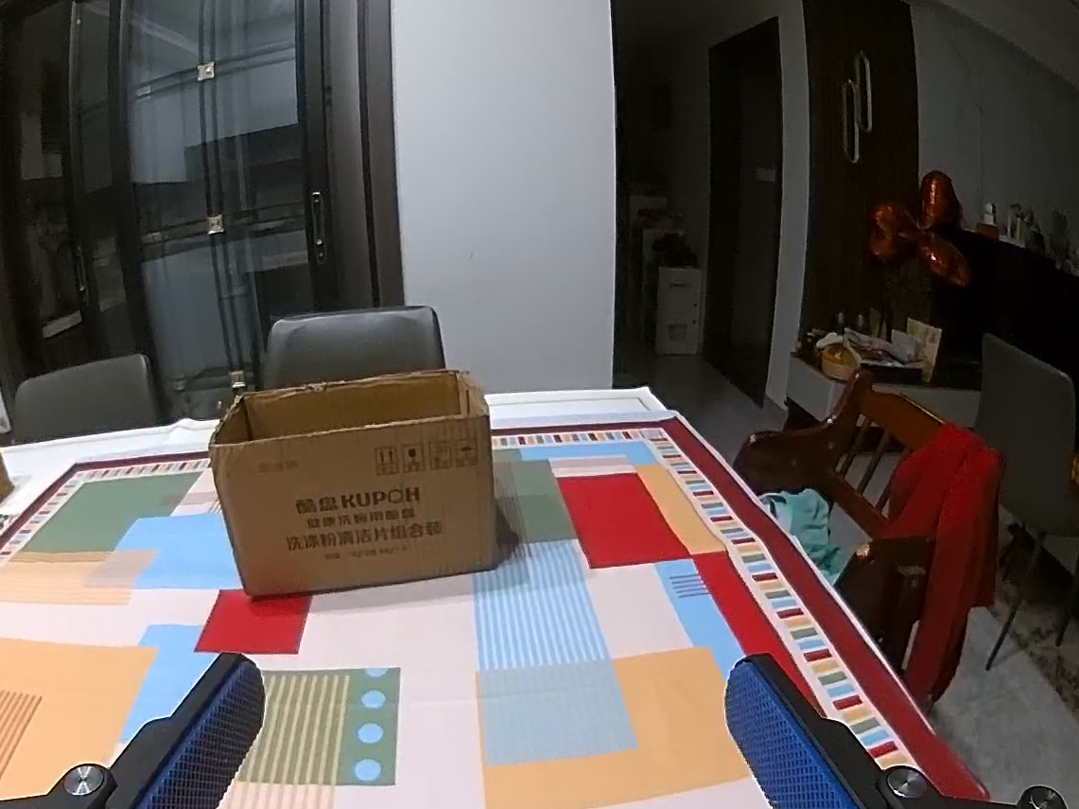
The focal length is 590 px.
From where the picture was taken, the cardboard box at pixel <346, 484> is about four hundred sixty millimetres away.
From where the picture was taken, the red garment is about six hundred millimetres away.
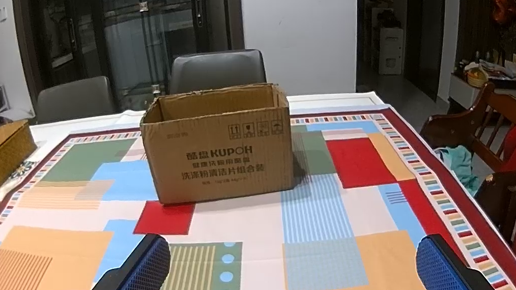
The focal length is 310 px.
From where the picture was taken, the cardboard box at pixel <219, 143> is about four hundred sixty-two millimetres away.
